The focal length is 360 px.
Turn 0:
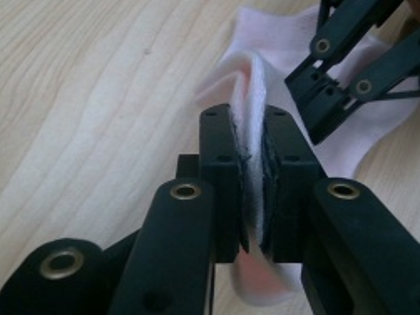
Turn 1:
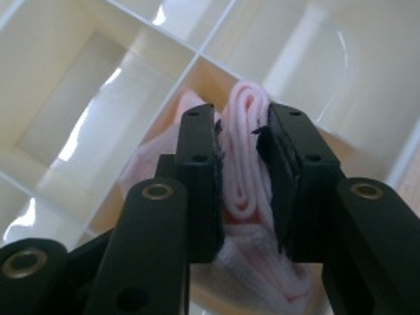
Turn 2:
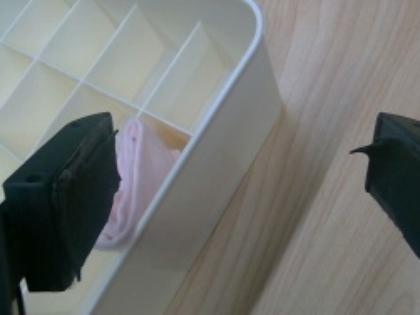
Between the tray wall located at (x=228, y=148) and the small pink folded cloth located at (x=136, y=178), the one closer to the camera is the small pink folded cloth.
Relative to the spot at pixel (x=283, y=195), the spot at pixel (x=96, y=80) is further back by 3.5 centimeters.
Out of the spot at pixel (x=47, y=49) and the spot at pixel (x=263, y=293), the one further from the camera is the spot at pixel (x=47, y=49).
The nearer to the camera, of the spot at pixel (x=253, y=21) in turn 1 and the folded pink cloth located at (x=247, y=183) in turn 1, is the folded pink cloth located at (x=247, y=183) in turn 1.
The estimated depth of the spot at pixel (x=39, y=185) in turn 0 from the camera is 15.7 centimeters.
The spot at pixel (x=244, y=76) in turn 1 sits 16.0 centimeters from the camera.
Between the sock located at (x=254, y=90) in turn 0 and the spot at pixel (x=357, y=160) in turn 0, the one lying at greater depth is the spot at pixel (x=357, y=160) in turn 0.
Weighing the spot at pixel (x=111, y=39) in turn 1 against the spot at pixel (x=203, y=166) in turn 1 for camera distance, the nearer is the spot at pixel (x=203, y=166) in turn 1.
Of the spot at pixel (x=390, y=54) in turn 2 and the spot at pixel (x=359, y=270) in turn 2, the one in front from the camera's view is the spot at pixel (x=359, y=270) in turn 2.
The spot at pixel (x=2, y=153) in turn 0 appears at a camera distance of 16.2 centimeters.
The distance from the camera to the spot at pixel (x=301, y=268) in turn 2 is 19.0 centimeters.
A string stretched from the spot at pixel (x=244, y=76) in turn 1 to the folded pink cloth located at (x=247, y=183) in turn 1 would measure 7.9 centimeters.
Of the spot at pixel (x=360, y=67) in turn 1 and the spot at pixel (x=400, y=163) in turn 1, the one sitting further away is the spot at pixel (x=360, y=67) in turn 1.
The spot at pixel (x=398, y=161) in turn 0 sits 16.7 centimeters from the camera.
